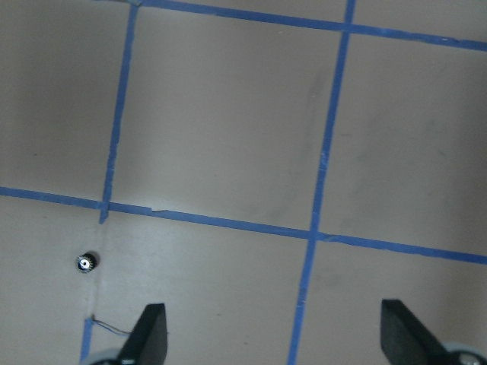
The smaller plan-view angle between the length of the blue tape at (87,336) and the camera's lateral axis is 81 degrees.
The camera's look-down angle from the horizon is 87 degrees.
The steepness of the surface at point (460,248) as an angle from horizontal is 0 degrees.
